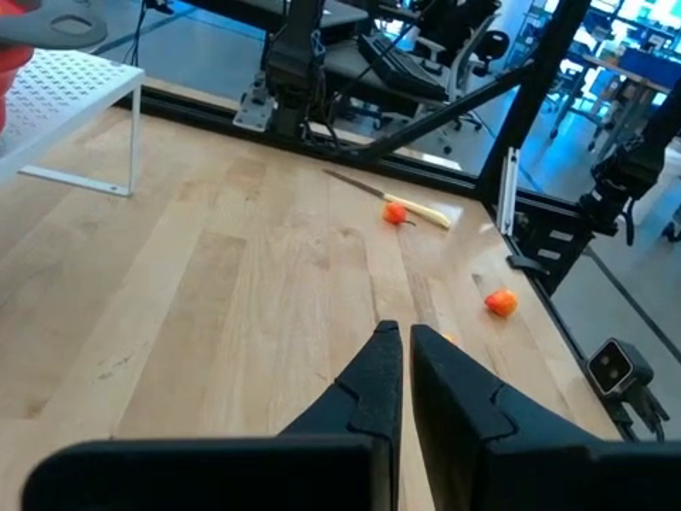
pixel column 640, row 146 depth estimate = 0.756 meters
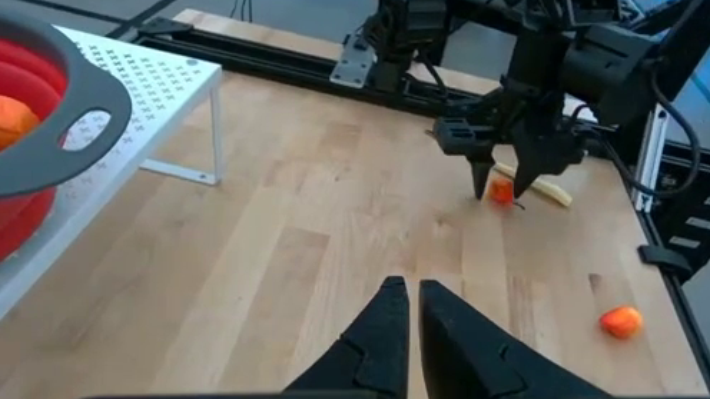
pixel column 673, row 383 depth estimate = 0.401 meters
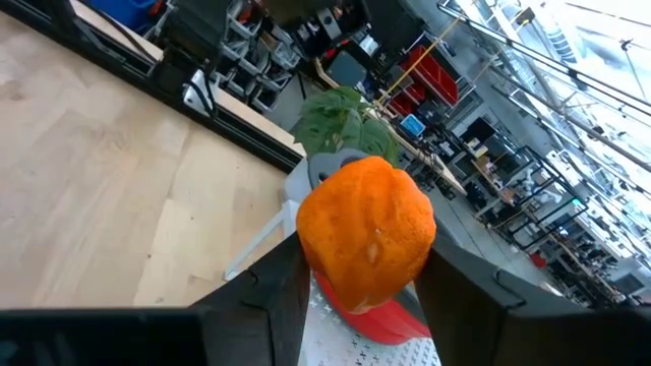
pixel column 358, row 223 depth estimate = 0.084 meters
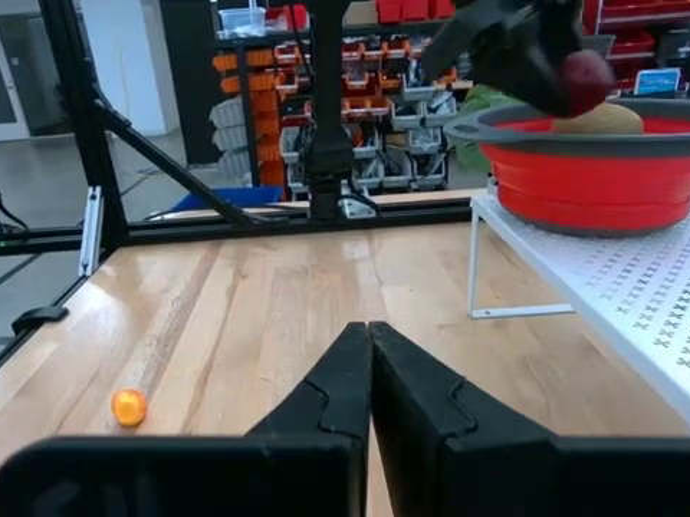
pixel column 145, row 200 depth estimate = 3.525 meters
